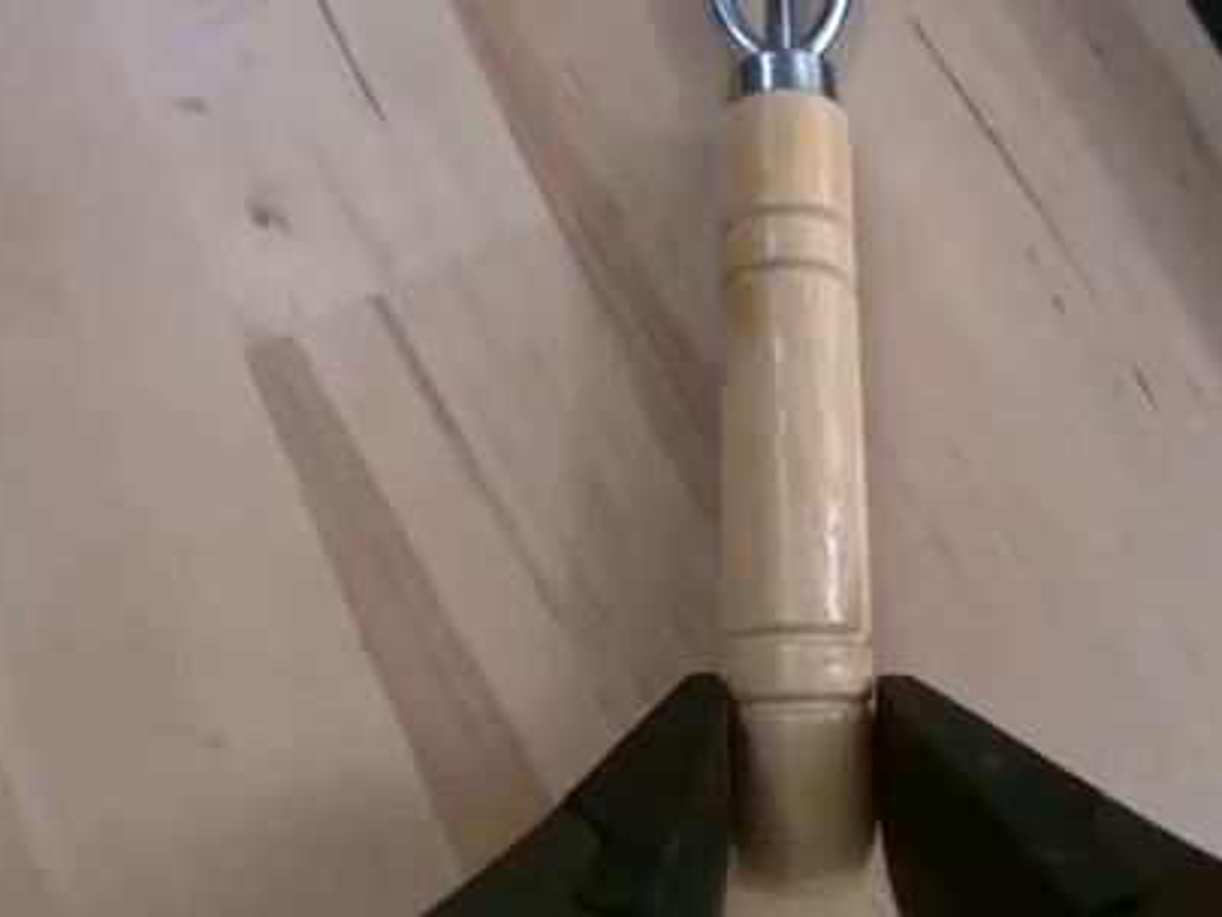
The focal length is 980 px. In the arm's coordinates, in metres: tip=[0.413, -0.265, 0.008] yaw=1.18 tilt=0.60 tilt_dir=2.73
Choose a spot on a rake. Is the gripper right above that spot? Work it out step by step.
Rake: pixel (792, 453)
Going straight down, the gripper lands at: (816, 706)
Offset right in the image ~ -0.003 m
Offset up in the image ~ 0.026 m
Image right, in the arm's axes = (cos(yaw), sin(yaw)) = (cos(1.18), sin(1.18)) = (0.381, 0.925)
Image up, in the arm's axes = (-sin(yaw), cos(yaw)) = (-0.925, 0.381)
Move = offset right * image right + offset up * image up = -0.003 * (0.381, 0.925) + 0.026 * (-0.925, 0.381) = (-0.025, 0.007) m
Target = tip + move = (0.413, -0.265) + (-0.025, 0.007) = (0.388, -0.258) m
Length of the move = sqrt((-0.025)**2 + 0.007**2) = 0.026 m
Lined up (within 0.02 m)? 0.026 >= 0.02, so no
